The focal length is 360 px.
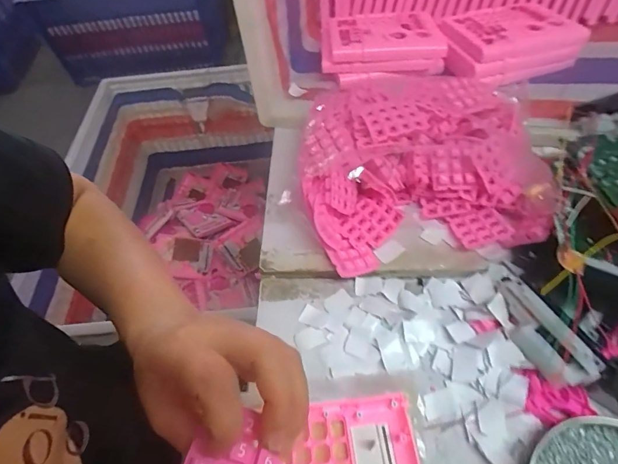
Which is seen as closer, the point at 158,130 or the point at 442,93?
the point at 442,93

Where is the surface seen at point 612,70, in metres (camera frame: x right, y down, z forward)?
(0.462, -0.245, 0.553)

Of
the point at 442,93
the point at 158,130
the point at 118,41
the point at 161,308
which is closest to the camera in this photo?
the point at 161,308

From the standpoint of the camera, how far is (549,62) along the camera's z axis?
0.503 meters

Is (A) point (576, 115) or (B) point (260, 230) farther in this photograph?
(B) point (260, 230)

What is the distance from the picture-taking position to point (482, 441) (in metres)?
0.292

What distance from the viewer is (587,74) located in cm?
55.2

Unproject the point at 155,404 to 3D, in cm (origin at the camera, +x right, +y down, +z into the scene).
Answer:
(-8.9, 10.0, 20.9)

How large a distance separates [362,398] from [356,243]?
0.154 metres

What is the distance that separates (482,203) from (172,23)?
1.793 metres

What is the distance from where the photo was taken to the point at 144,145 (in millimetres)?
1289

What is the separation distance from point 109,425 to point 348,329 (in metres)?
0.275

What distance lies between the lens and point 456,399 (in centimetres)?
31.7

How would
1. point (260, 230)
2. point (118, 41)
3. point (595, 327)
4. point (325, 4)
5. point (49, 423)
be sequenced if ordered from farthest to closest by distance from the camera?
point (118, 41) → point (260, 230) → point (325, 4) → point (595, 327) → point (49, 423)

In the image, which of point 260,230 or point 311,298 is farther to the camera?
point 260,230

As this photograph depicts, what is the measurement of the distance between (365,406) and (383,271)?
0.143 m

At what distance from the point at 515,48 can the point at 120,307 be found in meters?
0.563

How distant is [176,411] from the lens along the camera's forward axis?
0.210 m

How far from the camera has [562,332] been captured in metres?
0.304

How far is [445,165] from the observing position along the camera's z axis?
38.9 centimetres

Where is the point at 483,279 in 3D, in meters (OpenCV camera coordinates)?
(0.178, 0.049, 0.369)

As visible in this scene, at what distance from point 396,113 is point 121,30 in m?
1.841

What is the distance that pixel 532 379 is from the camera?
1.002 feet
